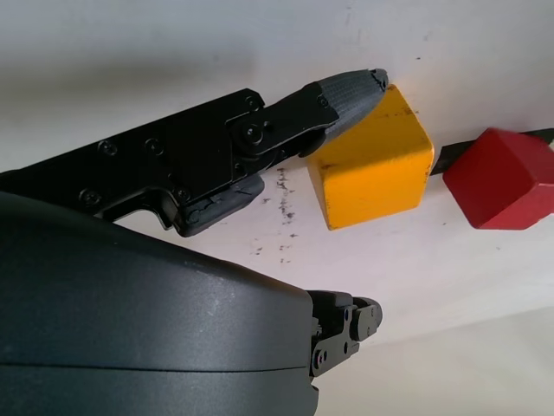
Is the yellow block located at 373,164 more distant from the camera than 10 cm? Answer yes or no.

yes

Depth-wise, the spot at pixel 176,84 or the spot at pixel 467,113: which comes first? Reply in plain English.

Closer: the spot at pixel 176,84

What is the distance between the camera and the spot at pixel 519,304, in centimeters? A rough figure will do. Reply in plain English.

About 57 cm from the camera.

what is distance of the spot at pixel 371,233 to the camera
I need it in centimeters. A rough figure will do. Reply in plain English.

Roughly 29 cm.

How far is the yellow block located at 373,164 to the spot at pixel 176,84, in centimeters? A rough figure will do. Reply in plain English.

Close to 9 cm.

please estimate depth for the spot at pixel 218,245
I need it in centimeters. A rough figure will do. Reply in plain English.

Maybe 26 cm.

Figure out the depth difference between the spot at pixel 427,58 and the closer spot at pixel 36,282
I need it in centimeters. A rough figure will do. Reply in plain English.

The spot at pixel 427,58 sits 11 cm further back.

